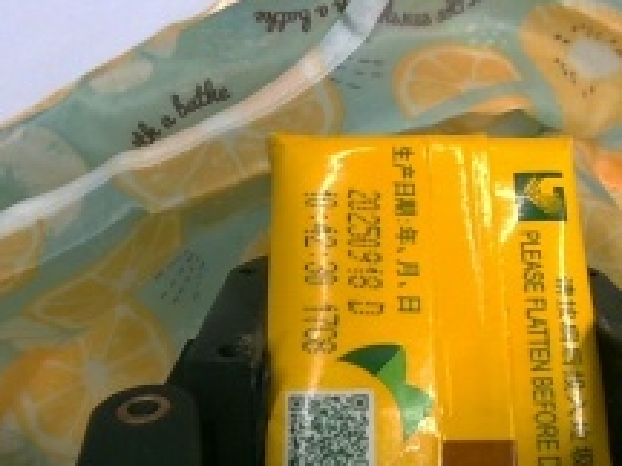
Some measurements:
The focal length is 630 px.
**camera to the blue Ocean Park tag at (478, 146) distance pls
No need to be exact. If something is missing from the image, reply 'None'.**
None

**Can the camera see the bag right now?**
yes

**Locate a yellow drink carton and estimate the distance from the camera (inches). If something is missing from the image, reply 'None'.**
(439, 352), 3 inches

